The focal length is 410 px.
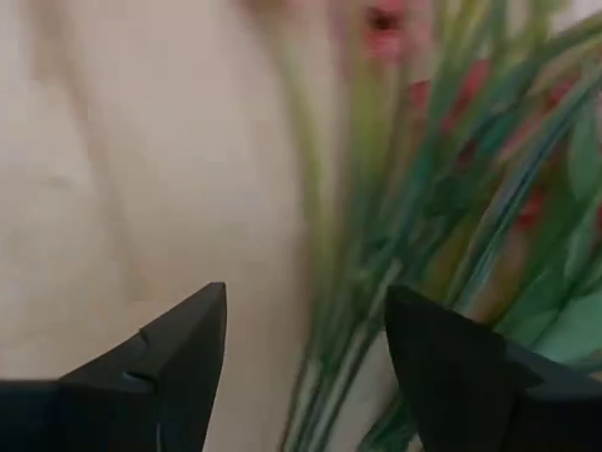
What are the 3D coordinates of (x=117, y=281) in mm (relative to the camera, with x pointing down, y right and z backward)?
(18, -58, -123)

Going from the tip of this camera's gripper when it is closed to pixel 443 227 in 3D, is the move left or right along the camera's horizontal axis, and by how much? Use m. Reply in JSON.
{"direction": "right", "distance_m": 0.044}

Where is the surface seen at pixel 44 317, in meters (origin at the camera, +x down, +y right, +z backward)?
(0.028, -0.078, -0.117)

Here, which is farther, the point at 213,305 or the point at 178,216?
the point at 178,216

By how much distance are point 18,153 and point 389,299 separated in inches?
4.64

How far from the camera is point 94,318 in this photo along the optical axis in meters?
0.120

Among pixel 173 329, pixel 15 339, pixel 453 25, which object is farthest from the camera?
pixel 453 25

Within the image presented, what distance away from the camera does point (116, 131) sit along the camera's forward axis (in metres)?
0.125

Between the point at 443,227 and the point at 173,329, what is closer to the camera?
the point at 173,329

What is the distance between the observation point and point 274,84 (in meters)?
0.138

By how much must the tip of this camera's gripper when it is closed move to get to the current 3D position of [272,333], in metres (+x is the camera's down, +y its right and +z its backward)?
(0.017, -0.012, -0.024)

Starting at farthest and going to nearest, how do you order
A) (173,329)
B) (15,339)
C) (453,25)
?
(453,25) > (15,339) > (173,329)

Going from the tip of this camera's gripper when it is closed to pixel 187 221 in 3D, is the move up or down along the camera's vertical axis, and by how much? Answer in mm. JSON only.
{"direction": "up", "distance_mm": 20}

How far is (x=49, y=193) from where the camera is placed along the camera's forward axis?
4.69 inches

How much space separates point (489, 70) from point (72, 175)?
0.453ft

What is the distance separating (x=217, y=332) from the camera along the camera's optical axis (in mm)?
89

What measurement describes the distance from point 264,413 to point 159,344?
78 mm

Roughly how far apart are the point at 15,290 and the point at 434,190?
135mm

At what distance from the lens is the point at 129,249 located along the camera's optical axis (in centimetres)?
12.4

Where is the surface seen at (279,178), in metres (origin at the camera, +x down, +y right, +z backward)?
(-0.016, -0.008, -0.137)

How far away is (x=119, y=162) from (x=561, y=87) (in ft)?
0.451

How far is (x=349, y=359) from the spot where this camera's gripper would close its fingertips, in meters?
0.042

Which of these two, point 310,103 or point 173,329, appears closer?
point 173,329

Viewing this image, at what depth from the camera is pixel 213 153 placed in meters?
0.132

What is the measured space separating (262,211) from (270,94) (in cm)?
4.0

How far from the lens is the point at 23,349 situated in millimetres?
115

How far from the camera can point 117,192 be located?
0.407 feet
